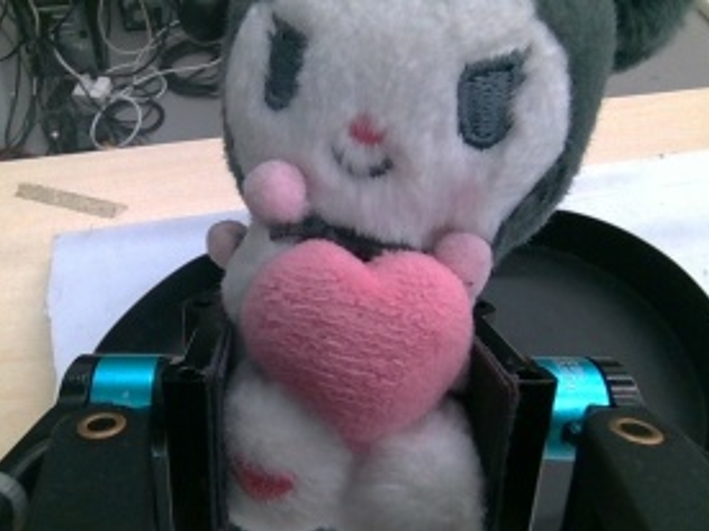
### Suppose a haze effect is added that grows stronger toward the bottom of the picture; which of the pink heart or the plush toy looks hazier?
The pink heart.

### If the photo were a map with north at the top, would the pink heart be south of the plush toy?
Yes.

